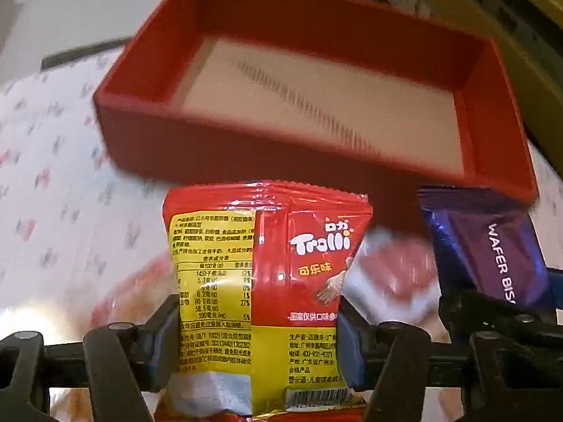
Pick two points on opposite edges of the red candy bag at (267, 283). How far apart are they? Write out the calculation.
True span ~ 7.9 cm
Opposite edges: (267, 182), (268, 415)
Apparent span = sqrt((268 - 267)**2 + (415 - 182)**2) = 233 px
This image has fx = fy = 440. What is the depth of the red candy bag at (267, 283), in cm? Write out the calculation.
Distance = focal length * true span / apparent span = 440 * 7.9 / 233 = 14.9 cm
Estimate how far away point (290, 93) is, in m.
0.365
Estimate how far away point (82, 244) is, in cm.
27.1
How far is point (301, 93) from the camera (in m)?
0.366
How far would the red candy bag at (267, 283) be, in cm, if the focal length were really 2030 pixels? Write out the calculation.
Distance = focal length * true span / apparent span = 2030 * 7.9 / 233 = 68.8 cm
